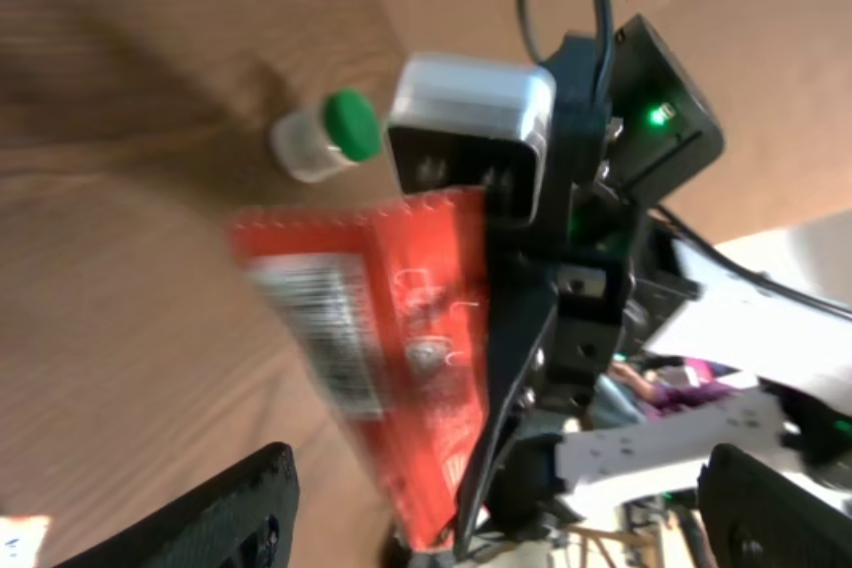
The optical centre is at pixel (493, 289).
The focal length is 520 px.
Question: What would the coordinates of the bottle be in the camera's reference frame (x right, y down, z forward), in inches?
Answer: (-6.1, -5.4, 18.6)

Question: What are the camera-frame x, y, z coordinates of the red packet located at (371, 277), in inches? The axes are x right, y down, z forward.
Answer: (-0.7, -0.1, 3.0)

